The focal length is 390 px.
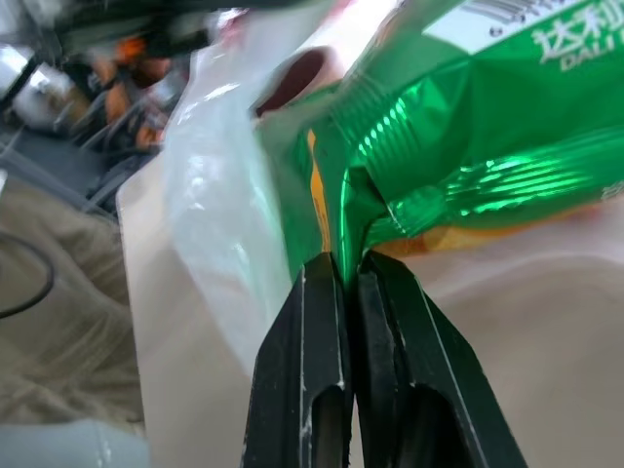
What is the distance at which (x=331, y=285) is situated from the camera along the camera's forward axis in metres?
0.074

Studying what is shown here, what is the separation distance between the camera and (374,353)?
63 millimetres

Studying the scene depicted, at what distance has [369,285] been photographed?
0.074 metres

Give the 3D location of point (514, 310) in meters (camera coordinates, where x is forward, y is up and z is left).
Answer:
(0.180, -0.036, -0.097)

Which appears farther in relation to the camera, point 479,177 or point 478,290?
point 478,290

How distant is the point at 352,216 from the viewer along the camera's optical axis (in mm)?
81

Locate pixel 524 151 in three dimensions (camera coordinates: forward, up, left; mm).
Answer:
(74, 16, -42)

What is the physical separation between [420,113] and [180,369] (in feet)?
0.884

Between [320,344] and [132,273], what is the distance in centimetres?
42.8

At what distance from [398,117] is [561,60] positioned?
30 millimetres

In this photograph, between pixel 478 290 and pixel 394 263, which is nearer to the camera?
pixel 394 263

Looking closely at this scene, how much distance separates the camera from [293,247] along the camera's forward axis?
0.416 ft

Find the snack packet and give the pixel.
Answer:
(487,146)

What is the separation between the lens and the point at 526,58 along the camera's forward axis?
0.071 meters

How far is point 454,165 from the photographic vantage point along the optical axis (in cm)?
7.8

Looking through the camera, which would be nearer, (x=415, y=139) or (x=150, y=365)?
(x=415, y=139)

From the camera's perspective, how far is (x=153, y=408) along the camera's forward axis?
0.924 feet

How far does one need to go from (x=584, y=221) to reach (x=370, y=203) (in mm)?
162
